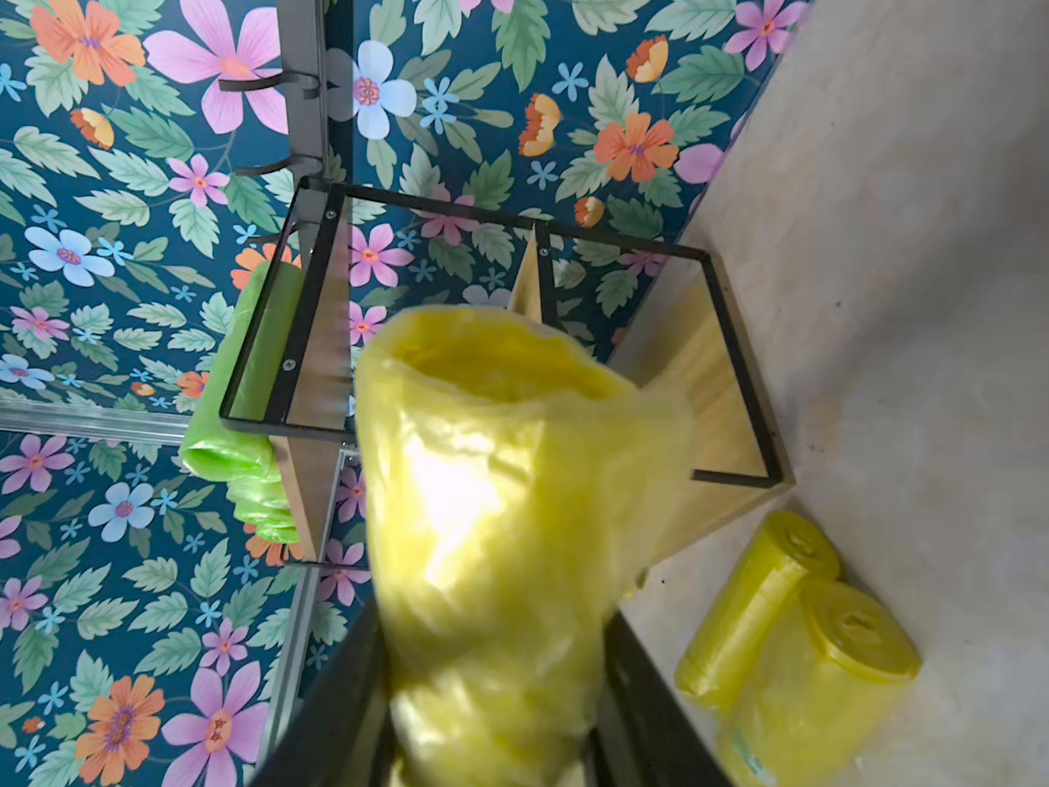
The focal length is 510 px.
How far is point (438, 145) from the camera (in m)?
0.528
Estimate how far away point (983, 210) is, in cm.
25.2
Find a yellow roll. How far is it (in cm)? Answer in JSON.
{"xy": [789, 555], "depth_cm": 29.5}
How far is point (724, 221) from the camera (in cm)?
46.6
